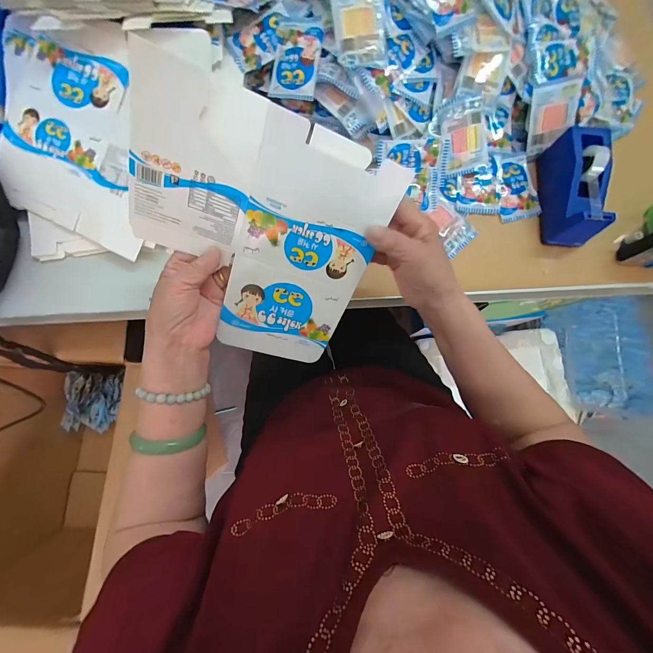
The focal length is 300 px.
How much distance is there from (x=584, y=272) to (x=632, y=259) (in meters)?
0.066

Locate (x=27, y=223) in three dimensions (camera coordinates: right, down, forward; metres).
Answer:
(-0.444, -0.153, 0.439)

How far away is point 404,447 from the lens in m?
0.272

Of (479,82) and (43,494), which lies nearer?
(479,82)

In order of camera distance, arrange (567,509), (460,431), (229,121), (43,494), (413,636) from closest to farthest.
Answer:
(413,636), (567,509), (229,121), (460,431), (43,494)

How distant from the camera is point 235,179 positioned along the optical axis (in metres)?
0.272

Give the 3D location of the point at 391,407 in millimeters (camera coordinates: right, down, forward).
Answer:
(75, 94, 344)

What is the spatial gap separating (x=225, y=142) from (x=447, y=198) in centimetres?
33.8

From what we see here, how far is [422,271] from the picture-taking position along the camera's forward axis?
30.7 centimetres

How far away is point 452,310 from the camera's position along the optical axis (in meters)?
0.315

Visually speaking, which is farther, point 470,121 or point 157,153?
point 470,121

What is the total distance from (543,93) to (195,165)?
49.0cm

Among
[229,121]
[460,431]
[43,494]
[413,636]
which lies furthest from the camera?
[43,494]

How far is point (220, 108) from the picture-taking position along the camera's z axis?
23.9 centimetres

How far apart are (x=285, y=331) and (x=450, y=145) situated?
36.8 centimetres

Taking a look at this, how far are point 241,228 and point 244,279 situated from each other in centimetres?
5.7

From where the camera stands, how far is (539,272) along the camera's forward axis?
1.431 ft

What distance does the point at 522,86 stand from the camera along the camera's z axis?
1.409ft

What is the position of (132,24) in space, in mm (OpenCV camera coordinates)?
(-254, -397, 388)

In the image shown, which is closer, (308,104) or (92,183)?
(92,183)

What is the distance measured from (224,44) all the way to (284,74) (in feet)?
0.329

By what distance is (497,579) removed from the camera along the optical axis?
6.35 inches

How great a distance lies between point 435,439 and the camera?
270 mm
